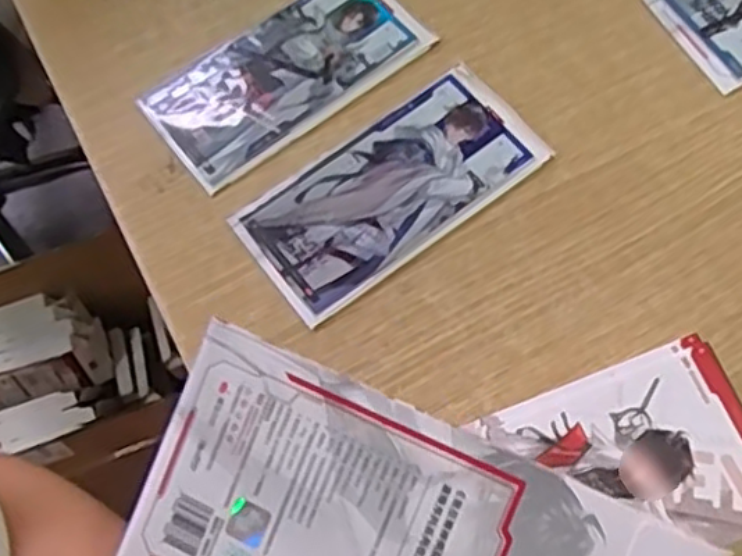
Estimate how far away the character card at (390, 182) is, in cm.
45.4
